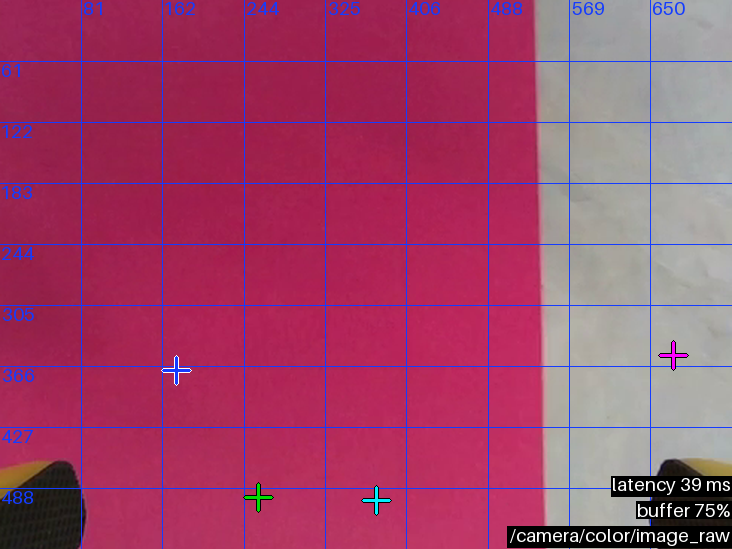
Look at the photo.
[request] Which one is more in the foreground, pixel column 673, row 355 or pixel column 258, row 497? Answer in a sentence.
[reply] In the comparison between pixel column 673, row 355 and pixel column 258, row 497, the closer to the camera is pixel column 258, row 497.
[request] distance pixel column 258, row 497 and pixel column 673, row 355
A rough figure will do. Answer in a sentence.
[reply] Taking depth into account, pixel column 258, row 497 and pixel column 673, row 355 are 12 centimeters apart.
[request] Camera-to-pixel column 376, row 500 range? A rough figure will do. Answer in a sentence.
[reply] Pixel column 376, row 500 appears at a camera distance of 14 centimeters.
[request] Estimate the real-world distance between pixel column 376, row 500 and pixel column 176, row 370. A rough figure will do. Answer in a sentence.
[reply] Pixel column 376, row 500 and pixel column 176, row 370 sit about 6 centimeters from each other.
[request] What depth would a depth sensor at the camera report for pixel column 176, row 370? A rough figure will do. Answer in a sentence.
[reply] By my estimate, pixel column 176, row 370 is 12 centimeters from the camera.
